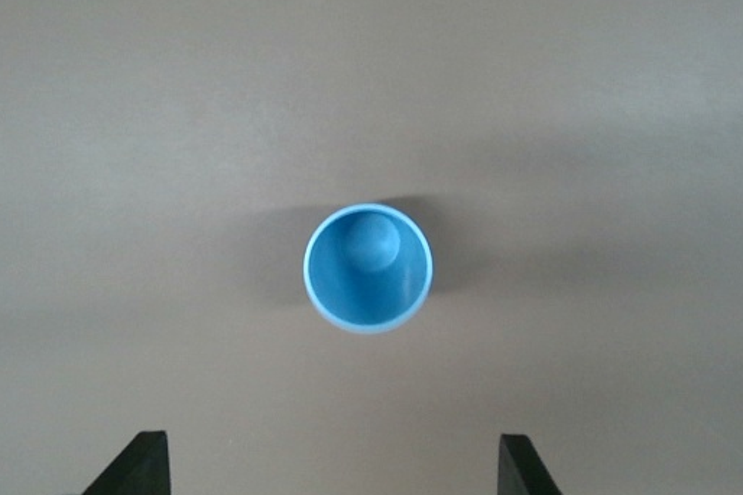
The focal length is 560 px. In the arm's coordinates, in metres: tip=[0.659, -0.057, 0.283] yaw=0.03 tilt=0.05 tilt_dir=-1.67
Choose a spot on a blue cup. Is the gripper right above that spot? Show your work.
Blue cup: at (369, 256)
Spot straight below the gripper: (353, 319)
Gap right in the image ≈ 0.009 m
Gap up in the image ≈ 0.024 m
Image right, in the arm's axes = (cos(yaw), sin(yaw)) = (cos(0.03), sin(0.03)) = (1.000, 0.030)
Image up, in the arm's axes = (-sin(yaw), cos(yaw)) = (-0.030, 1.000)
Move = gap right · image right + gap up · image up = 0.009 · (1.000, 0.030) + 0.024 · (-0.030, 1.000) = (0.008, 0.024) m
Goal = tip + move = (0.659, -0.057) + (0.008, 0.024) = (0.667, -0.033) m
Length of the move = √(0.008² + 0.024²) = 0.025 m
Lined up (within 0.02 m)? 0.025 ≥ 0.02, so no
